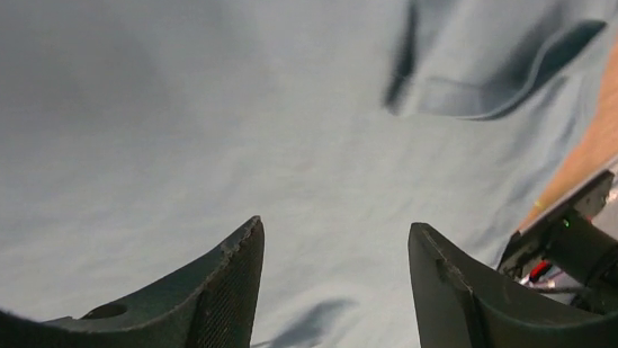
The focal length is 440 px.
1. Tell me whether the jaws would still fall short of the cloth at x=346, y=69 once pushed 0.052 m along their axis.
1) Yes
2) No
1) Yes
